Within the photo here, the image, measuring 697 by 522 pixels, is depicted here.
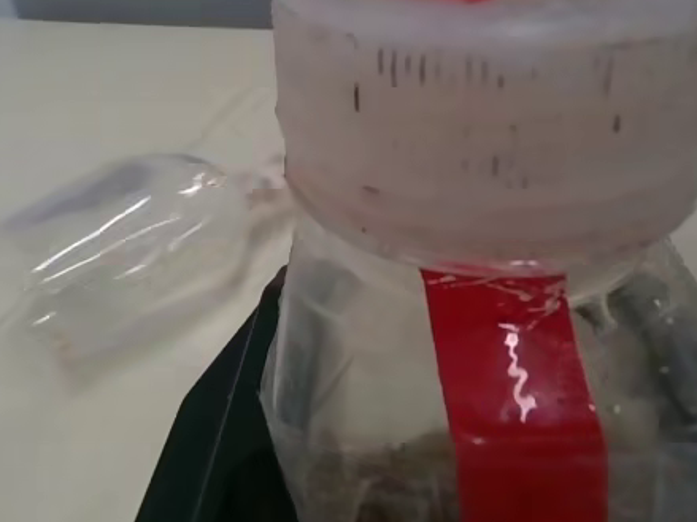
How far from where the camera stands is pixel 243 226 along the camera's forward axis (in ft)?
0.904

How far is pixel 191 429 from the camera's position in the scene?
0.066 meters

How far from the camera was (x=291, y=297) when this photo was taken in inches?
2.78

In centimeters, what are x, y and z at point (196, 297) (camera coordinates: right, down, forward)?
(-6.2, 1.5, 26.6)

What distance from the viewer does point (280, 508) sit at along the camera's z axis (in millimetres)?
65

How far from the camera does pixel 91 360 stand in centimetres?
25.1

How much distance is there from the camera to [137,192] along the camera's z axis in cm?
25.3

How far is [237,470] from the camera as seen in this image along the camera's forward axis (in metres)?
0.061

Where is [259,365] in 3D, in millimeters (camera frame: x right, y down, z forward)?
(-9, 11, 69)

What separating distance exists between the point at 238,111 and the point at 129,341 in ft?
0.758

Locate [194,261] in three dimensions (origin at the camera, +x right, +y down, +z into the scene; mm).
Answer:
(-62, 0, 261)

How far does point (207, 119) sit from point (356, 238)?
38.9cm

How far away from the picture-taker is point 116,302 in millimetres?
247

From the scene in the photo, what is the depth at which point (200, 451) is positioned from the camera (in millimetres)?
63
